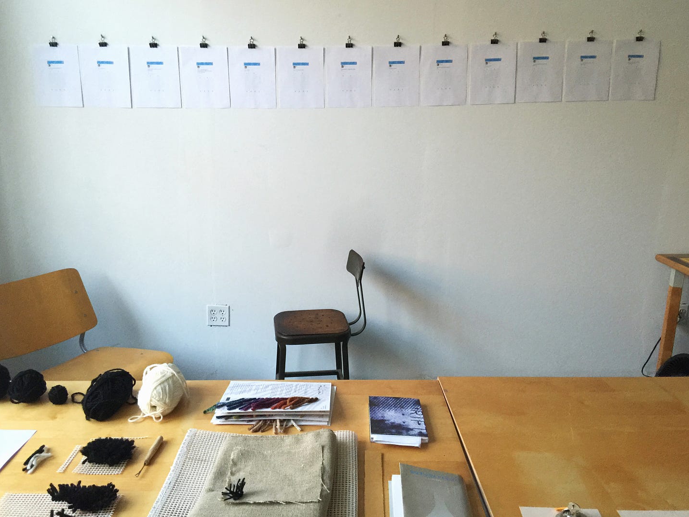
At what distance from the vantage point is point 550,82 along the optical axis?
2.18m

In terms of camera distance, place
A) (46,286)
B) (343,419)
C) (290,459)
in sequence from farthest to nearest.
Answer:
1. (46,286)
2. (343,419)
3. (290,459)

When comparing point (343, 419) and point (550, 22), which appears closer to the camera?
point (343, 419)

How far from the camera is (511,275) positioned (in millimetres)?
2364

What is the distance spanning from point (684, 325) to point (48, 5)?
11.6 feet

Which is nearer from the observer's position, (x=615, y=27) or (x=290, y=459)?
(x=290, y=459)

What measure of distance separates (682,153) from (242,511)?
2489mm

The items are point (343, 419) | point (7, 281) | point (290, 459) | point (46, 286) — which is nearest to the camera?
point (290, 459)

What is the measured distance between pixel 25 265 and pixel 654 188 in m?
3.24

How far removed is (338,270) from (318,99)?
2.81 feet

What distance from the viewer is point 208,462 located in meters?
0.98

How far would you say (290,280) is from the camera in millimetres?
2397

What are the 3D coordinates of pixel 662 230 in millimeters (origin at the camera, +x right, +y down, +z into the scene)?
(1587, -138, 2287)

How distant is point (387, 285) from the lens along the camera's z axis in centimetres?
239

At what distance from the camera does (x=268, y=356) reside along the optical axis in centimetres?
247

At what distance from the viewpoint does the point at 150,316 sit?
2.45m

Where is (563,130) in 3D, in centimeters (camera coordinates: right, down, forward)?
(106, -62, 222)

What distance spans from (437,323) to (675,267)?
1132 mm

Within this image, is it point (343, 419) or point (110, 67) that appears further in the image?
point (110, 67)

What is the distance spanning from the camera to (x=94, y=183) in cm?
234

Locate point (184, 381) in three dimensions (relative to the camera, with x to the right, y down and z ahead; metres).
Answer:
(-0.43, 0.33, 1.22)

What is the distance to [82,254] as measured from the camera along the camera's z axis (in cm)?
241

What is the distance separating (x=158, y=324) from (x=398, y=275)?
1315mm
